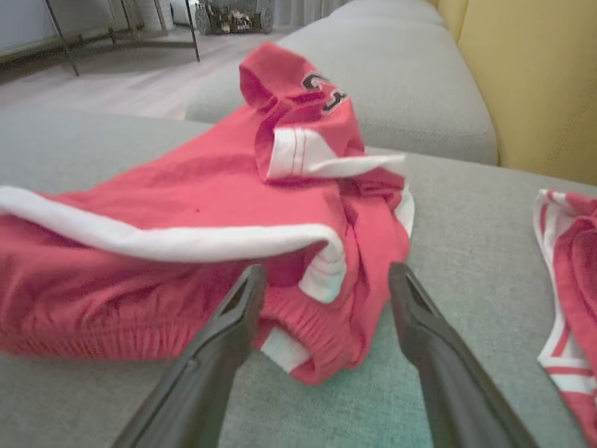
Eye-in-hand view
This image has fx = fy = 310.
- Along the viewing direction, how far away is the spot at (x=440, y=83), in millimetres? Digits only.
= 576
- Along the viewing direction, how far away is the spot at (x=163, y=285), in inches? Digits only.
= 5.2
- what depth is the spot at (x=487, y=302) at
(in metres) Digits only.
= 0.157
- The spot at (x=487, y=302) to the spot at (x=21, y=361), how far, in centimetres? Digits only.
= 23.7
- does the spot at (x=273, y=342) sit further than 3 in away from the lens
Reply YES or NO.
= YES.
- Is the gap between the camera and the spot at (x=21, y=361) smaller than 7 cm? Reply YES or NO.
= NO.
